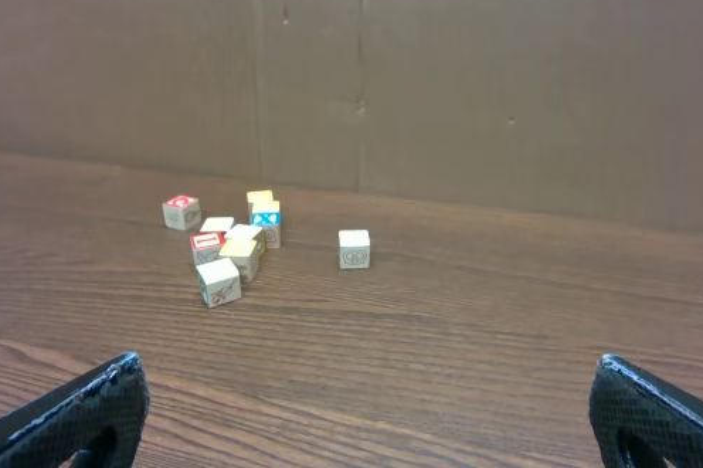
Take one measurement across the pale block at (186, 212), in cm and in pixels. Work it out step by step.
Real span ≈ 4.1 cm
Opposite edges: (163, 212), (200, 212)
Apparent span = 200 - 163 = 37 px
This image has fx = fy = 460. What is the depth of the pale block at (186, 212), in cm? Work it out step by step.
Distance from the camera = focal length × real span / apparent span = 460 × 4.1 / 37 = 51.0 cm
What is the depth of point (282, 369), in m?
0.346
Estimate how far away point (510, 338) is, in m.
0.381
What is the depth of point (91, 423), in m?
0.077
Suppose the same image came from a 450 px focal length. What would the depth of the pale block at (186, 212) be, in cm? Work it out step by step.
Distance from the camera = focal length × real span / apparent span = 450 × 4.1 / 37 = 49.9 cm
